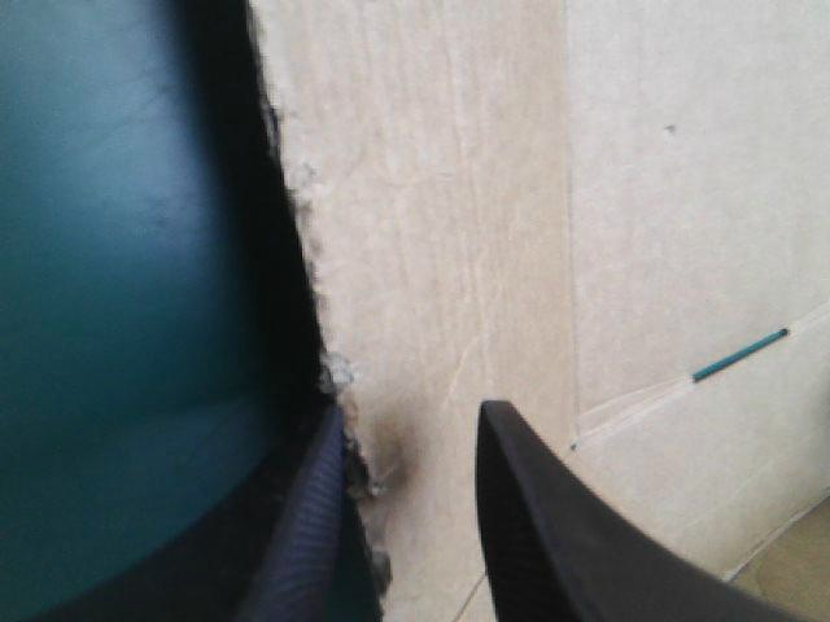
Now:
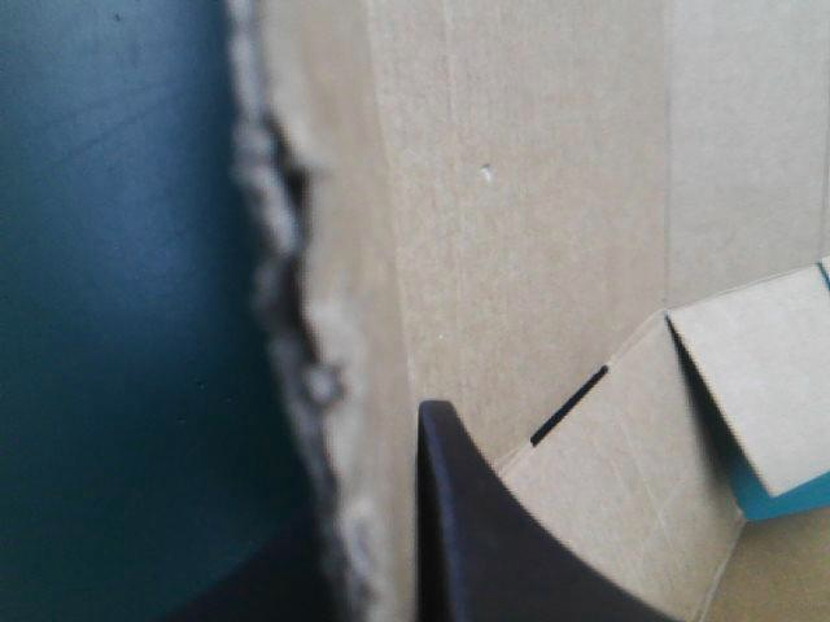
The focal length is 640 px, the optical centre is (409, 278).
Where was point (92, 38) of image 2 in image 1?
out of view
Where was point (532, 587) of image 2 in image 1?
on the gripper
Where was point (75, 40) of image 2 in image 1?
out of view
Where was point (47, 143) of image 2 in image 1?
out of view
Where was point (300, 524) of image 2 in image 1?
on the gripper
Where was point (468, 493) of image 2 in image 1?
on the gripper
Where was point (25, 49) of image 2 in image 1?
out of view
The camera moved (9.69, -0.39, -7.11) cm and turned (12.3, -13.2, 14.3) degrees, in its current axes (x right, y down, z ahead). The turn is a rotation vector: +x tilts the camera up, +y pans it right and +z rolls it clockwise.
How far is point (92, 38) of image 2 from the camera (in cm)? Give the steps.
In image 1: out of view, so can't triangulate
Depth ≈ 23.1 cm
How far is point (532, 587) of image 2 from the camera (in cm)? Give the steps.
In image 1: it moves with the camera, so can't triangulate
Depth ≈ 6.3 cm
